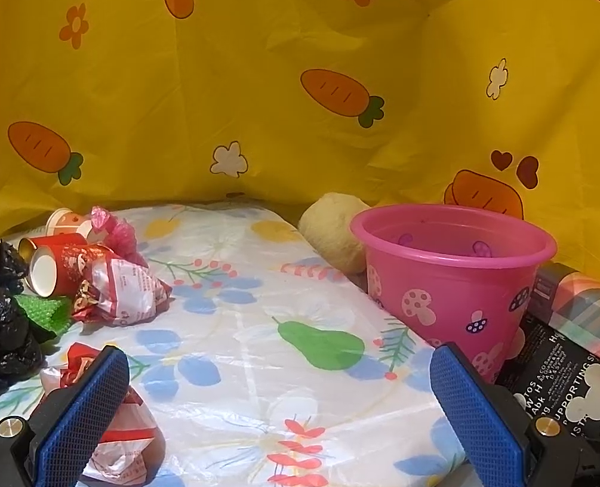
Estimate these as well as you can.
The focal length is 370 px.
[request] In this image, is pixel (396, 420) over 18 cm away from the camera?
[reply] Yes.
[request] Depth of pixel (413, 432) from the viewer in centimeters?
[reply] 22.1 cm.
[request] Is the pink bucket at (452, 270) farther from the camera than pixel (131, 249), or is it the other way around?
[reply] Pixel (131, 249).
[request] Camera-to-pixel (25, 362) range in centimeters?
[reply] 23.4 cm.
